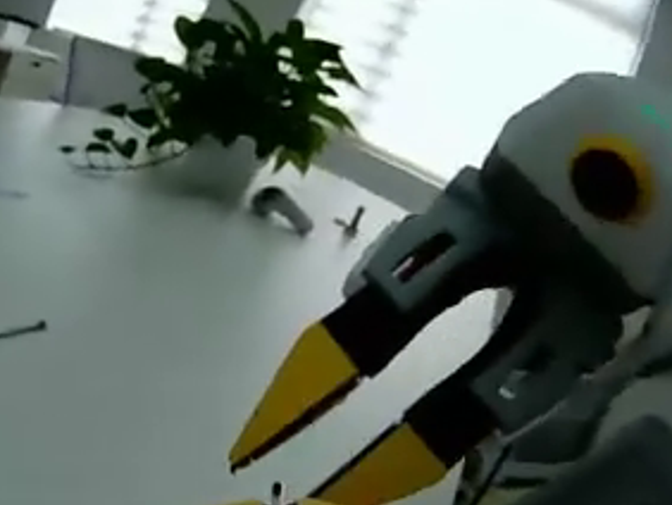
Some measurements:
The camera sees the point at 382,122 at a depth of 2.491 metres.
Looking at the potted plant at 237,94 and the point at 387,372, what sits nearer the lens is the point at 387,372.
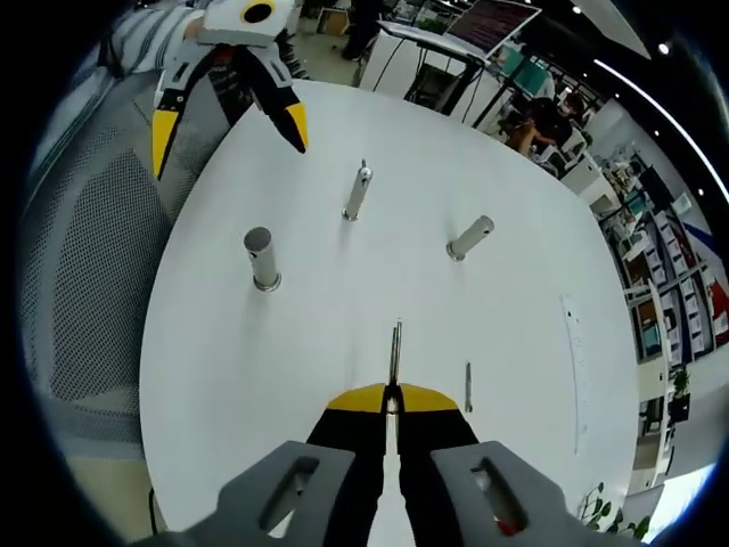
The camera sees the point at 429,172 at a depth of 0.338 metres.
Looking at the white table at 286,377 and the point at 506,295, what sits nearer the lens is the white table at 286,377.
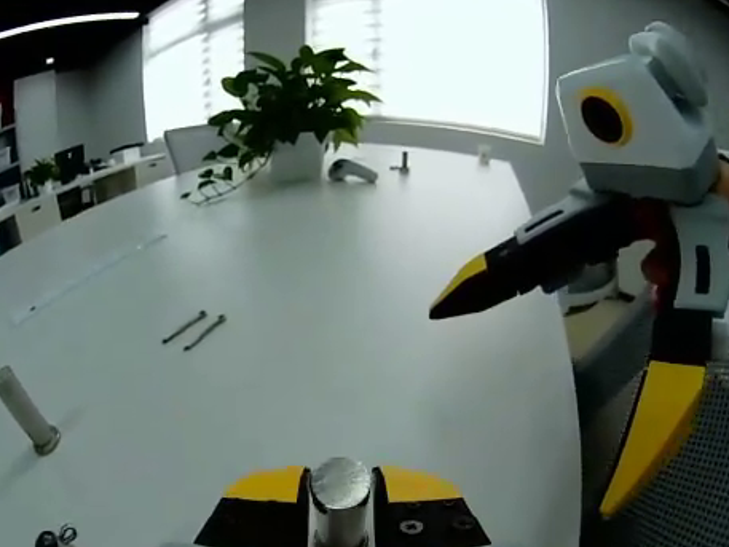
The camera sees the metal pin at 338,506 at a depth of 0.083 metres.
Looking at the point at 157,174 and the point at 378,476, what sits nearer the lens is the point at 378,476.
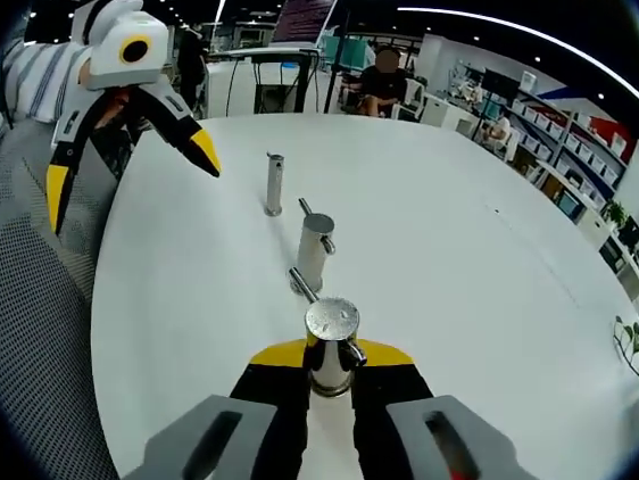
The camera sees the thin pin at 275,185 at a depth of 0.225 metres.
Looking at the thicker pin at 313,248 and the point at 488,229, what sits nearer the lens is the thicker pin at 313,248.
